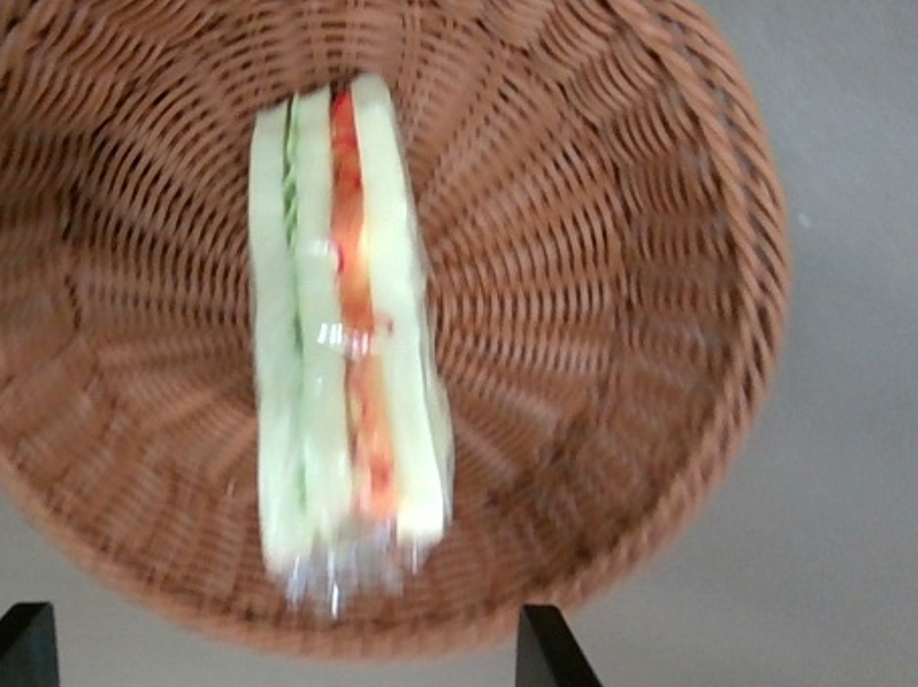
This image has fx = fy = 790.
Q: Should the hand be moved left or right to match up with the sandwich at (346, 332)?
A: Right
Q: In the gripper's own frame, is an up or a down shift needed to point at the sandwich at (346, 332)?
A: Up
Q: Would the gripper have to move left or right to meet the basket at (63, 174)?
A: Left
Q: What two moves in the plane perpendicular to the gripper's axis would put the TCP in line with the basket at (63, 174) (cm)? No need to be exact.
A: 9 cm left and 10 cm up
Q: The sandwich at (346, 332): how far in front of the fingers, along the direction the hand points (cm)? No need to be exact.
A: 7 cm
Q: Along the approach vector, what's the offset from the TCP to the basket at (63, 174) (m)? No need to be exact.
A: 0.14 m
